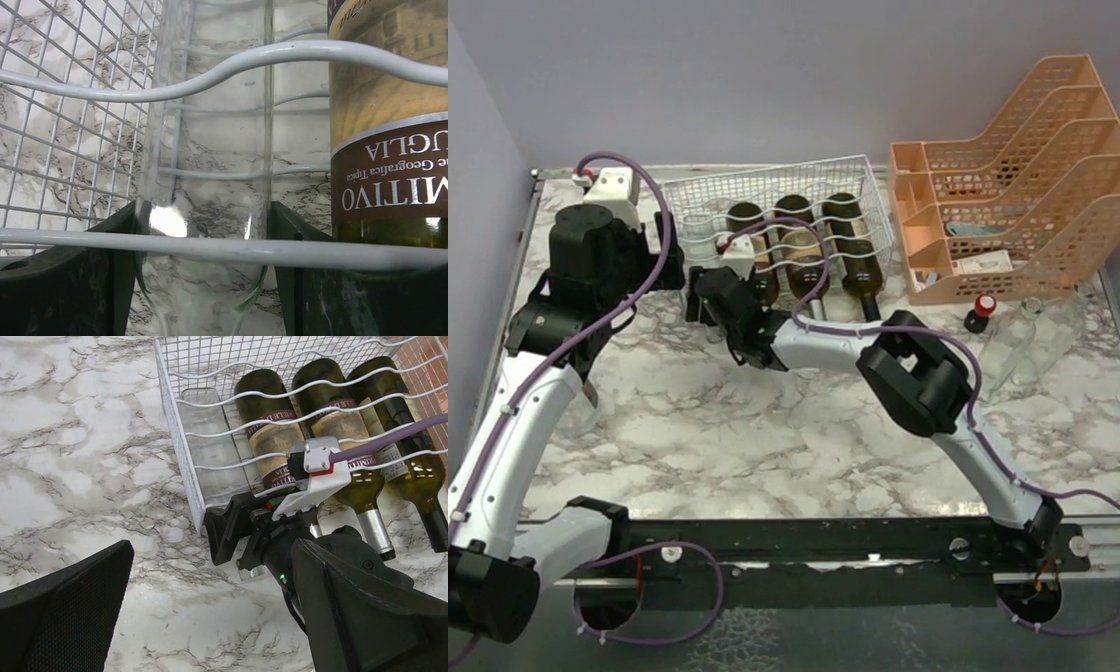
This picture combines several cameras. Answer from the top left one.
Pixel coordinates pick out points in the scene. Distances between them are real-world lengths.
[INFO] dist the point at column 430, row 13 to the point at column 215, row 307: 12.1 centimeters
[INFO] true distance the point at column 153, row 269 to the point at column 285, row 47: 8.7 centimeters
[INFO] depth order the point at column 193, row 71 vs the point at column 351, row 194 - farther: the point at column 193, row 71
